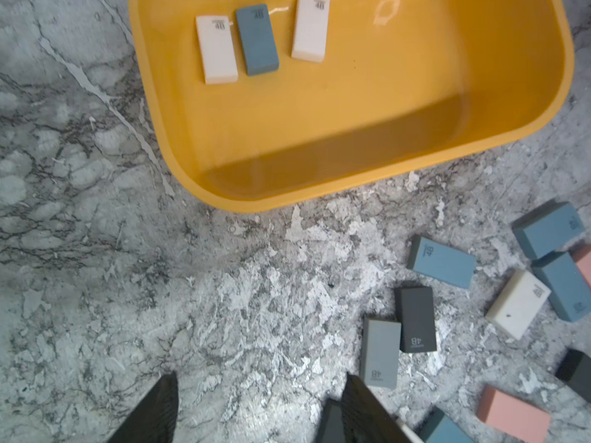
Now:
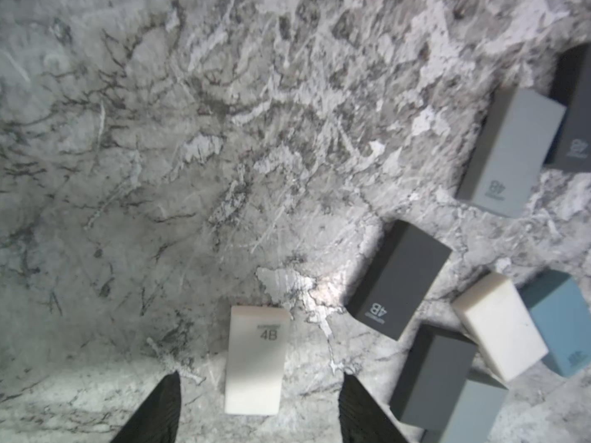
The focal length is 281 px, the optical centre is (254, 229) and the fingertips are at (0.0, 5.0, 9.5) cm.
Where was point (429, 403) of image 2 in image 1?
out of view
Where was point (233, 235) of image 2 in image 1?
[235, 427]
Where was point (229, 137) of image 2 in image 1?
[225, 373]
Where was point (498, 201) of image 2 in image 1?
[379, 381]
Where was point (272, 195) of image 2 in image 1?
[253, 399]
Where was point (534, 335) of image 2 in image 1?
out of view
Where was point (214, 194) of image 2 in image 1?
[221, 405]
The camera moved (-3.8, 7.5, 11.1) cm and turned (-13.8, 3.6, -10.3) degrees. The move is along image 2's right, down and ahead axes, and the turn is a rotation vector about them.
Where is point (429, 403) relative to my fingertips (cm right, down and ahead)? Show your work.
In image 1: out of view, so can't triangulate
Depth ≈ 13.0 cm
Right of the camera ≈ 8.1 cm
Down from the camera ≈ 7.6 cm
Offset = (right, down, depth) - fingertips = (8.1, 7.6, 13.0) - (0.0, 5.0, 9.5) = (8.1, 2.6, 3.5) cm
Between the fingers? no
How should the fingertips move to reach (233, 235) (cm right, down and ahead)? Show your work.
In image 1: (235, 427)
Lens distortion: small, but non-square pixels can throw off triangulation
Depth ≈ 11.7 cm
Right of the camera = (x - centre x) · depth / focal length = (233 - 254) · 11.7 / 281 = -0.9 cm
Down from the camera = (y - centre y) · depth / focal length = (235 - 229) · 11.7 / 281 = 0.2 cm
Offset = (right, down, depth) - fingertips = (-0.9, 0.2, 11.7) - (0.0, 5.0, 9.5) = (-0.9, -4.8, 2.2) cm
Between the fingers? no
